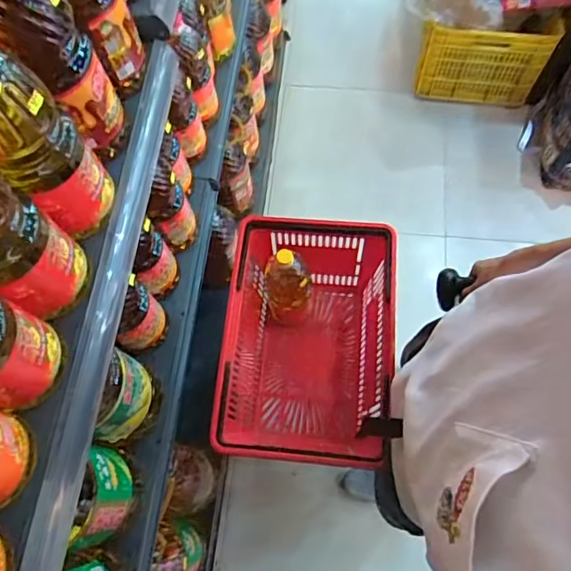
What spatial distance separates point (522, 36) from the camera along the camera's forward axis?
4.650 feet

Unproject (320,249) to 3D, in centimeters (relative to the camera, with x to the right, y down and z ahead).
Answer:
(7.4, -7.7, 105.7)

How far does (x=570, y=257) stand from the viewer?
32.9cm

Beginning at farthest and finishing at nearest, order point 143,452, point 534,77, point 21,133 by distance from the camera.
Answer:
point 534,77
point 143,452
point 21,133

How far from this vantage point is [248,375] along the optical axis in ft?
3.659

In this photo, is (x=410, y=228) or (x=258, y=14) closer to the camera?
(x=258, y=14)

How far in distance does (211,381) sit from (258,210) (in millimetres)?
533

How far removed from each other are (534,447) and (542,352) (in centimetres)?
6.3

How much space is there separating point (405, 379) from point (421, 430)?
0.582ft

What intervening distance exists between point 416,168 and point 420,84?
0.295 m

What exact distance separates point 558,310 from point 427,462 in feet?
0.586

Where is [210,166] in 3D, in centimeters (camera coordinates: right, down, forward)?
(-16.4, -26.2, 109.6)

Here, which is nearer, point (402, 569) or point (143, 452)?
point (143, 452)

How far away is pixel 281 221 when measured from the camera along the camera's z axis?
1015 millimetres

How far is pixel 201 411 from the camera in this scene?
50.61 inches

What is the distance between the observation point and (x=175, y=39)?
2.959 feet

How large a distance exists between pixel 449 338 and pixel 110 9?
554 mm

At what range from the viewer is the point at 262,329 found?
114.4 cm

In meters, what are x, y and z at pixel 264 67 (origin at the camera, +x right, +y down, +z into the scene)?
(-0.060, -0.640, 1.462)

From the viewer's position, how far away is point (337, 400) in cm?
111.9

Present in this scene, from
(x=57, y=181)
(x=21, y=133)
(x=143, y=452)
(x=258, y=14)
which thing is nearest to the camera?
(x=21, y=133)

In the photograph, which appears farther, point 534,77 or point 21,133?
point 534,77

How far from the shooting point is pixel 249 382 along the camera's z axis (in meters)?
1.112
